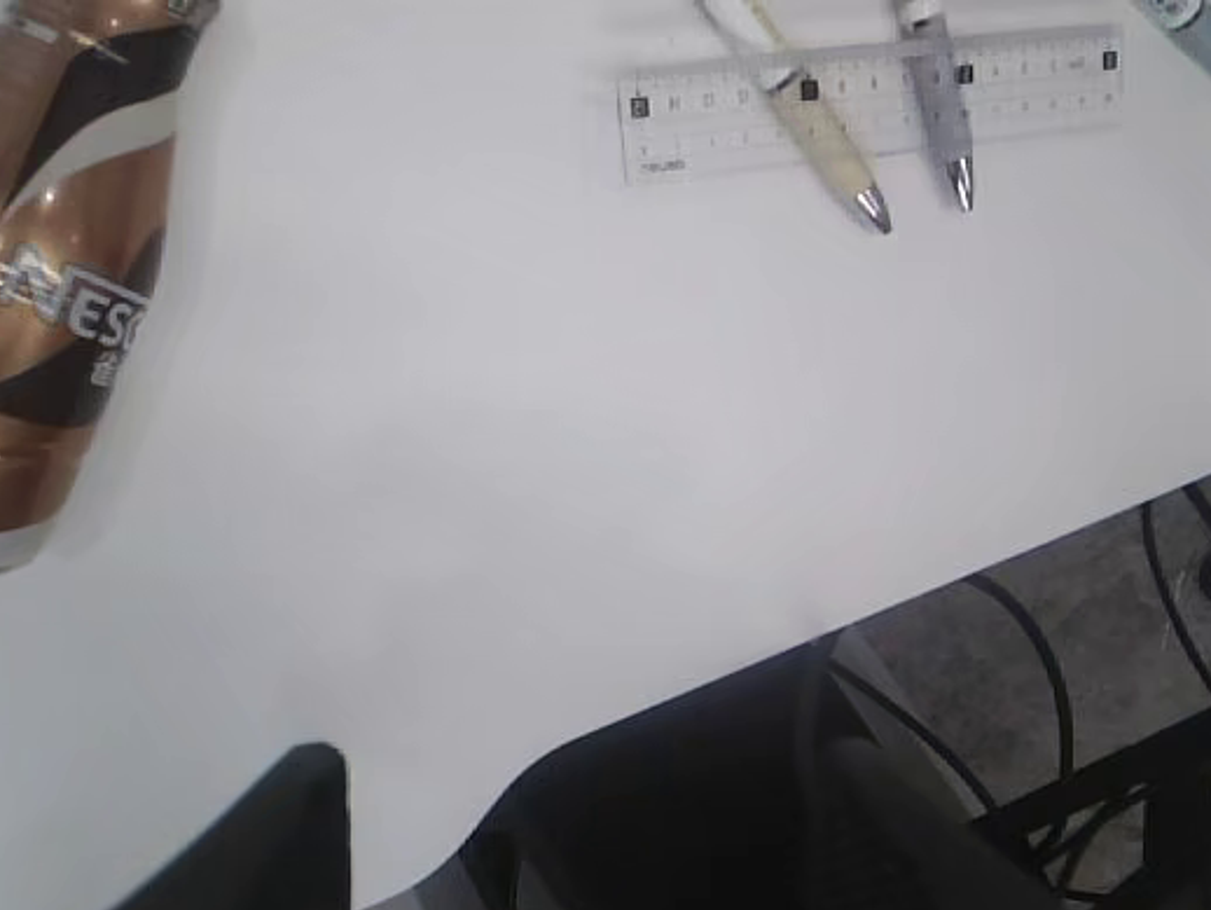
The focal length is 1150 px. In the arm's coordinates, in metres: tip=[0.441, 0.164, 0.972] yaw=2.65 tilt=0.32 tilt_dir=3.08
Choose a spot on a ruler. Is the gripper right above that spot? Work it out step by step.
Ruler: pixel (697, 118)
Going straight down, the gripper lands at: (354, 469)
Error right in the picture ≈ 0.099 m
Error up in the picture ≈ 0.095 m
Picture right, in the arm's axes = (cos(yaw), sin(yaw)) = (cos(2.65), sin(2.65)) = (-0.882, 0.472)
Picture up, in the arm's axes = (-sin(yaw), cos(yaw)) = (-0.472, -0.882)
Move = error right × picture right + error up × picture up = 0.099 × (-0.882, 0.472) + 0.095 × (-0.472, -0.882) = (-0.132, -0.037) m
New position = tip + move = (0.441, 0.164) + (-0.132, -0.037) = (0.309, 0.127) m
Distance to move = √((-0.132)² + (-0.037)²) = 0.137 m
Lined up (within 0.02 m)? 0.137 ≥ 0.02, so no
